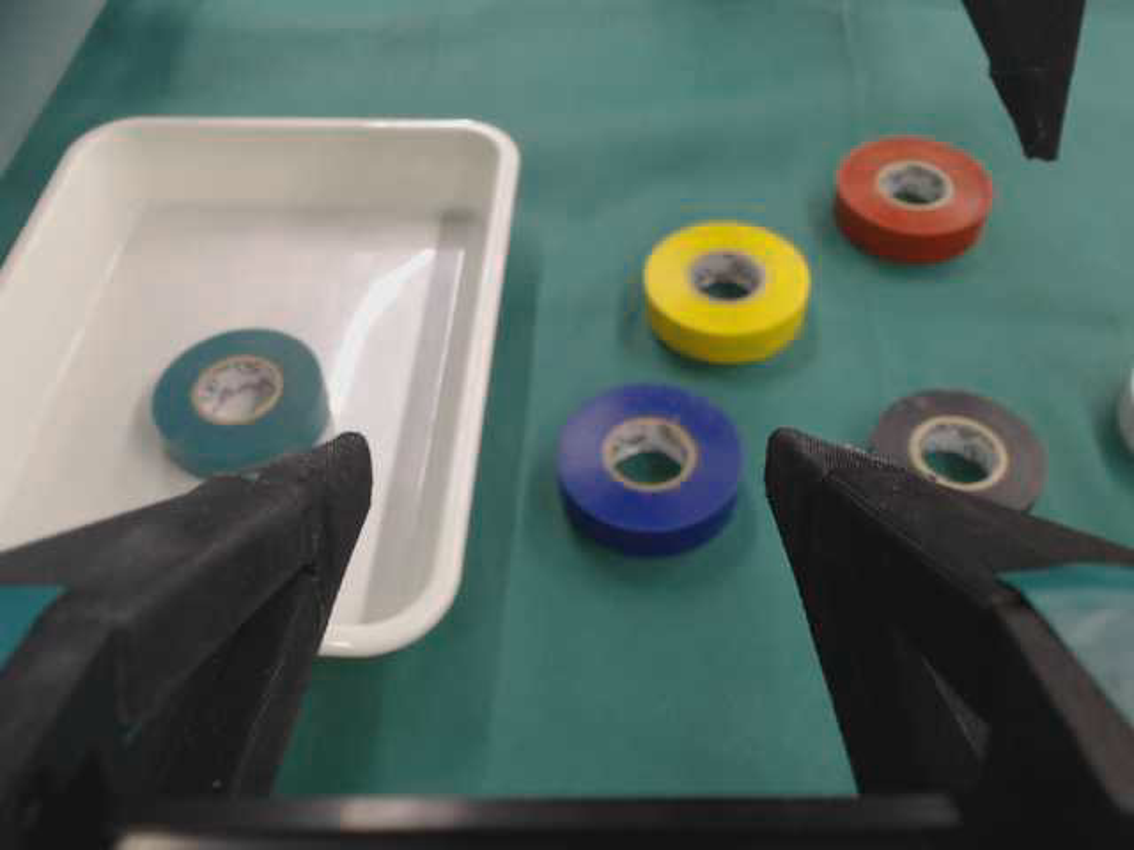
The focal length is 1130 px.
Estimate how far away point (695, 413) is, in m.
0.46
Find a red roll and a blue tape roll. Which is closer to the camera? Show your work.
Red roll: pixel (911, 193), depth ≈ 56.0 cm
Blue tape roll: pixel (667, 517), depth ≈ 43.1 cm
Comparison: 43.1 < 56.0
Closer: blue tape roll
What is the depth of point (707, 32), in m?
0.67
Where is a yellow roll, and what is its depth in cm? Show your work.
Location: (727, 282)
Endpoints: (645, 292), (808, 292)
Apparent size = 808 - 645 = 163 px
True size ≈ 7.3 cm
Depth = focal length · true size / apparent size = 1130 · 7.3 / 163 = 50.6 cm
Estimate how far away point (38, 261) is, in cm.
51.8
